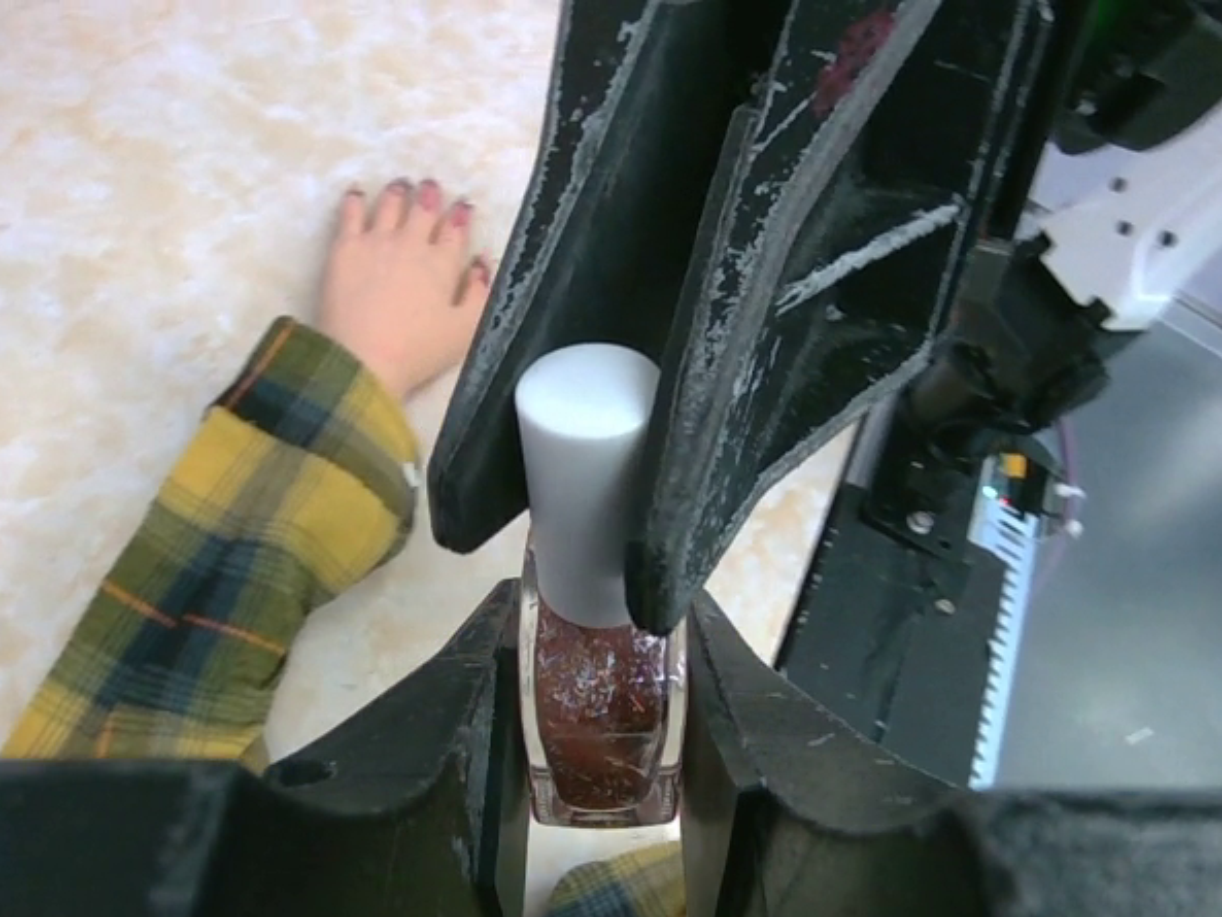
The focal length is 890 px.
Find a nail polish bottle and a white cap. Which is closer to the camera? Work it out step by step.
Nail polish bottle: at (600, 703), depth: about 10.7 cm
White cap: at (584, 442), depth: about 8.5 cm
Compare the depths: 8.5 < 10.7
Closer: white cap
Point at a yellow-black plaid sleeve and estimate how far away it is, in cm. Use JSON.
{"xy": [229, 536], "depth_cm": 36.2}
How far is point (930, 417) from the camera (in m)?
0.552
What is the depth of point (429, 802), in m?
0.064
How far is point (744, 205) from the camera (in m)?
0.089
